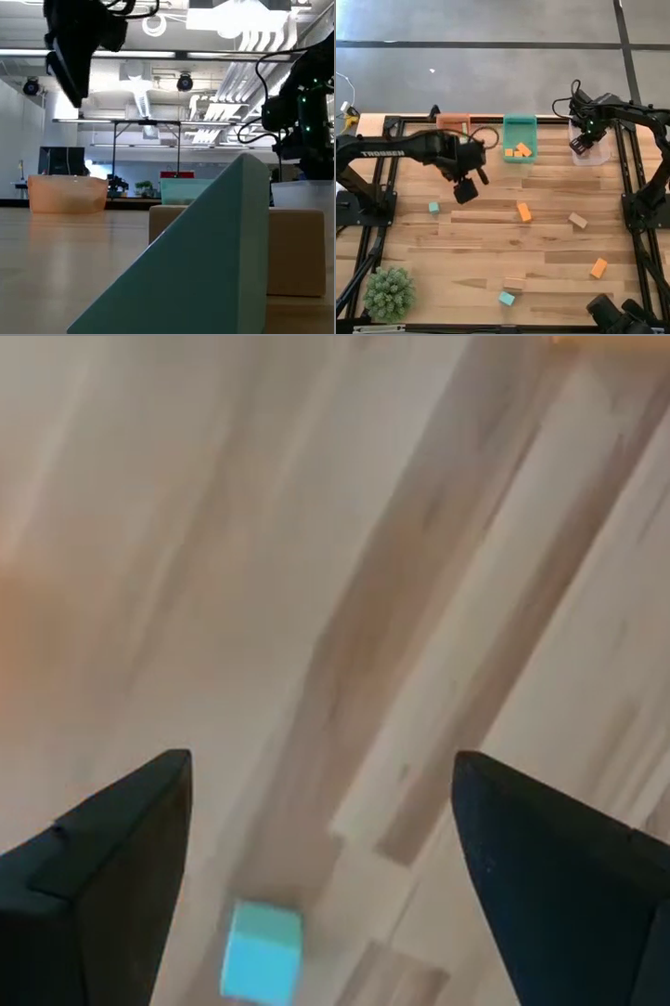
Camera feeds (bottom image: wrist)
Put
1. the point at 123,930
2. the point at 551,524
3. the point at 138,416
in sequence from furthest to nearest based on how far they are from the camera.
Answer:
the point at 551,524 > the point at 138,416 > the point at 123,930

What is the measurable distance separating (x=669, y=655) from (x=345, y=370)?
0.620 ft

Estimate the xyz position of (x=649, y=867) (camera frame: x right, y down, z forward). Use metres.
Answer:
(0.035, 0.022, 0.070)

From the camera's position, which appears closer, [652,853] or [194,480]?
[652,853]

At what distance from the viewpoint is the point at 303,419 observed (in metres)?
0.25

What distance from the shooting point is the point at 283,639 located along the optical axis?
0.868 ft

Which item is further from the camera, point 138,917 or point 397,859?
point 397,859

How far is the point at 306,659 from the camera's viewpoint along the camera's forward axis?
0.27 m

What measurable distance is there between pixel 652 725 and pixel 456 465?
148mm

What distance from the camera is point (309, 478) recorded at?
256mm

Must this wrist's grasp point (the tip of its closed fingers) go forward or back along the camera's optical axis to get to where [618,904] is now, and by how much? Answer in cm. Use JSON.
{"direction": "back", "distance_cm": 4.2}

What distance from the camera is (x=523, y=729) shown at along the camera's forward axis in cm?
28.2

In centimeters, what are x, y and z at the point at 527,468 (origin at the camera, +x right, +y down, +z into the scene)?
(8.1, -8.6, 26.4)

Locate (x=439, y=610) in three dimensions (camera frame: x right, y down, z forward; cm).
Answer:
(4.5, -2.6, 27.0)

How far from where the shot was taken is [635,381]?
26.4 centimetres

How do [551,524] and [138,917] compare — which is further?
[551,524]

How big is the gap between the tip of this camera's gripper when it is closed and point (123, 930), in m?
0.05

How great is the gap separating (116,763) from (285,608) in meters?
0.10

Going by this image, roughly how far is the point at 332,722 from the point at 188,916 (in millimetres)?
116

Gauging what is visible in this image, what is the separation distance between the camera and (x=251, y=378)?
24.7 centimetres

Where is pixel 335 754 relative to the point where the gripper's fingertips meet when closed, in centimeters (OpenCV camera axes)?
(0.0, 1.7, 16.5)

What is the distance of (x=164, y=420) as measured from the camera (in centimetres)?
24.6

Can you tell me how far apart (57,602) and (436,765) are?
0.18 m

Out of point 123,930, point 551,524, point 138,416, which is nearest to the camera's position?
point 123,930

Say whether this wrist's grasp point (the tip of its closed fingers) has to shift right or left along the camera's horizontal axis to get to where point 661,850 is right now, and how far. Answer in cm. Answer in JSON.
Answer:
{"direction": "right", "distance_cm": 3.9}

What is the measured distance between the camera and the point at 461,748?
0.28 meters

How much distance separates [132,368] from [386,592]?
0.14m
